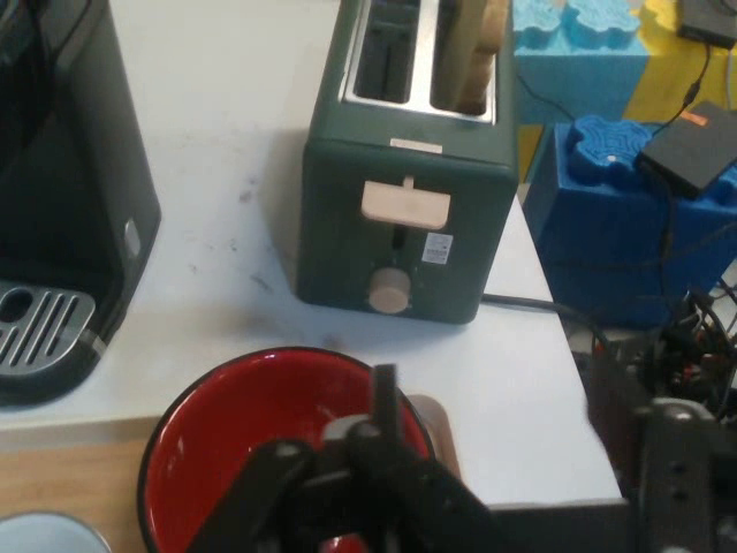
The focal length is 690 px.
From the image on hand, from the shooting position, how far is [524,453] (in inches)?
18.01

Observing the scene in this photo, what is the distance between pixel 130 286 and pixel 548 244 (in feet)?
2.486

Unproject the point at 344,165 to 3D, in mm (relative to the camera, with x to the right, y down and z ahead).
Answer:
(-14, -64, 402)

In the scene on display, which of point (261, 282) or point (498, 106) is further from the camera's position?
point (261, 282)

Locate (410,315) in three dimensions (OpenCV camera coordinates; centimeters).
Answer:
(3.0, 2.9, 51.0)

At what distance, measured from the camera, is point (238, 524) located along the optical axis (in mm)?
106

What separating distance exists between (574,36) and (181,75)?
0.779 m

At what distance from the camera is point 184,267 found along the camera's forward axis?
0.528 meters

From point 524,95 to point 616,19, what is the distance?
0.631 feet

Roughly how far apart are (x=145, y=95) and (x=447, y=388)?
40.2 cm

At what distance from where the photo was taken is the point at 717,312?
114.1 centimetres

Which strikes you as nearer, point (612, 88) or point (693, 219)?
point (693, 219)

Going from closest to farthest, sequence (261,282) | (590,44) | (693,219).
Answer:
(261,282) < (693,219) < (590,44)

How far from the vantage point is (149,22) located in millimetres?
737

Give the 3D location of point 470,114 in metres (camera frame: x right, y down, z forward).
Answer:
(0.064, -0.102, 0.444)

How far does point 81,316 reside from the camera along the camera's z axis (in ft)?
1.509

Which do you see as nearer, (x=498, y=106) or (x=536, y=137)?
(x=498, y=106)

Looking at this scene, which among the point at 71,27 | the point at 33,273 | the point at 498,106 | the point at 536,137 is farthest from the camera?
the point at 536,137

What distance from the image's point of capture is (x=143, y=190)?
1.668ft

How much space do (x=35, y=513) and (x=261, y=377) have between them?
13.4 cm

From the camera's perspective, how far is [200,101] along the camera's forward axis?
661mm

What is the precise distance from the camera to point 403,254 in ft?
1.489

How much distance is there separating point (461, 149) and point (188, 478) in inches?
9.43
